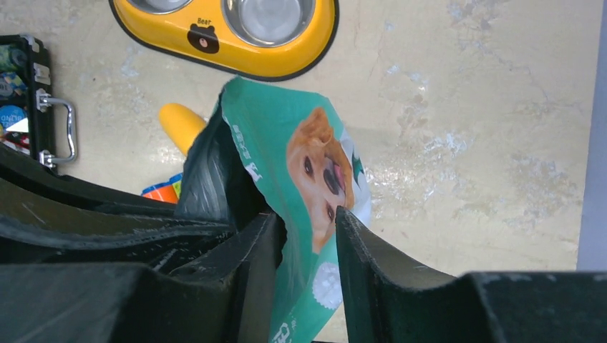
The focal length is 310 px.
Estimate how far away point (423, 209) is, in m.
0.503
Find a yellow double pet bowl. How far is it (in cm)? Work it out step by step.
Pixel: (262, 39)
Edges: (136, 40), (332, 40)
Size in the image = 332 - 136 = 196 px
Actual size ≈ 32.2 cm
Depth = focal length × actual size / size in the image = 310 × 32.2 / 196 = 50.9 cm
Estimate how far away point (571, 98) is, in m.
0.494
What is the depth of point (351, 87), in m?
0.501
